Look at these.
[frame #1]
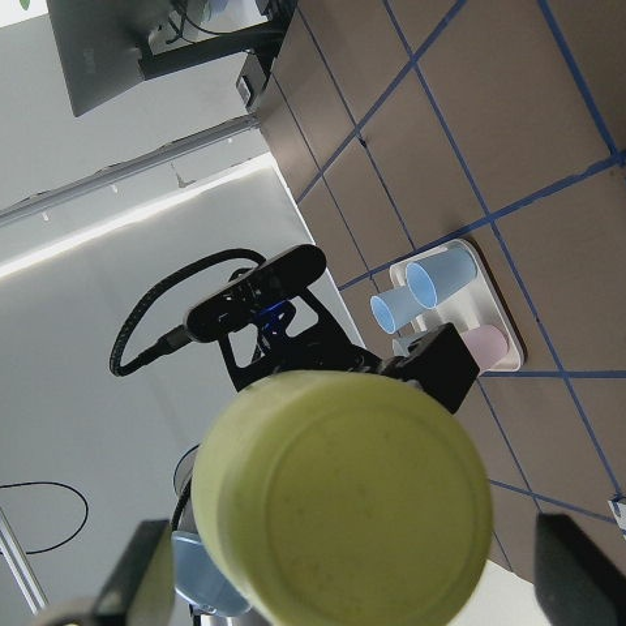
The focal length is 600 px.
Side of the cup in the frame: right.
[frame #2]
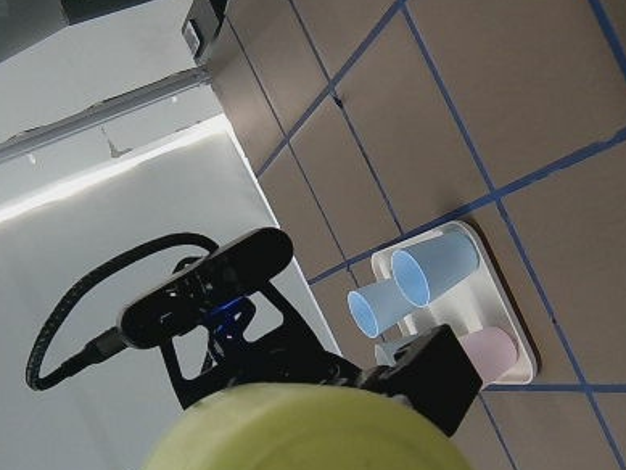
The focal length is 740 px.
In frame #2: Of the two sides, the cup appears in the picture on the right.
